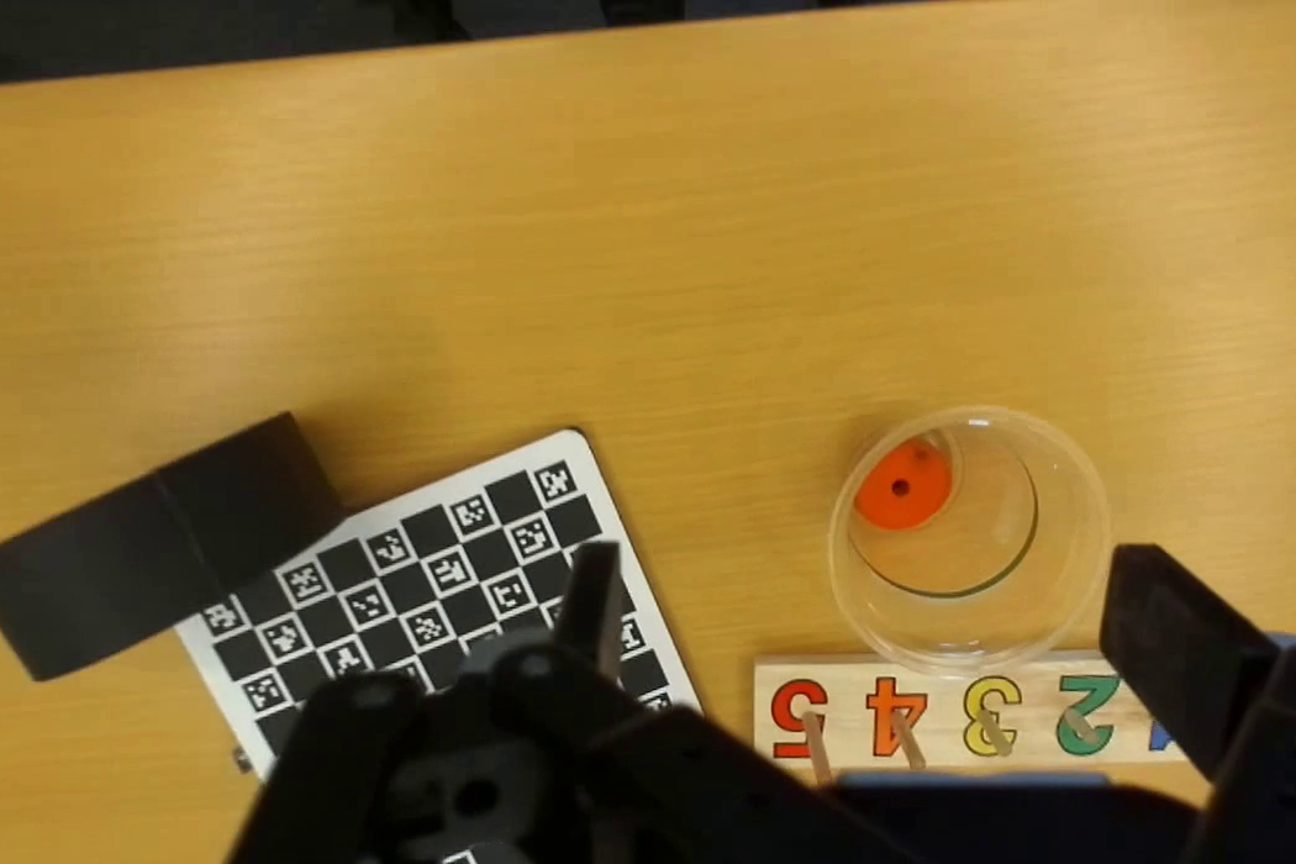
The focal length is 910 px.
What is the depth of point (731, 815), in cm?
8.2
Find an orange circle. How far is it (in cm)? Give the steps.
Pixel: (904, 491)
Edges: (874, 523), (939, 452)
Size in the image = sqrt((939 - 874)^2 + (523 - 452)^2) = 96 px
Actual size: about 4.2 cm
Distance = focal length * actual size / size in the image = 910 * 4.2 / 96 = 39.8 cm
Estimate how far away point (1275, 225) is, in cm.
38.3
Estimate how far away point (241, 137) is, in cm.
37.4
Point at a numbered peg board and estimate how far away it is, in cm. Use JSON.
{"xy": [854, 689], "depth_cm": 41.8}
